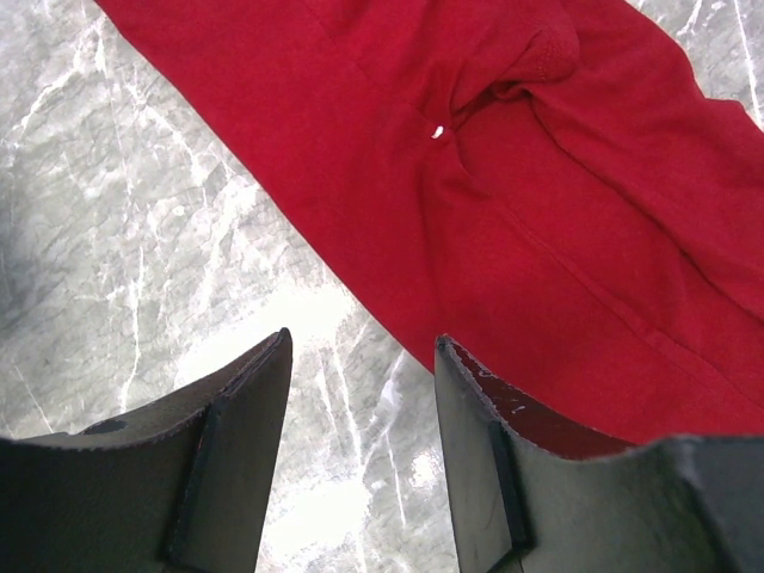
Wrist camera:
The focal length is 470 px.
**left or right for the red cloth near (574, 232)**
right

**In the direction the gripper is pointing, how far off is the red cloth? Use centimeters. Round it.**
13 centimetres

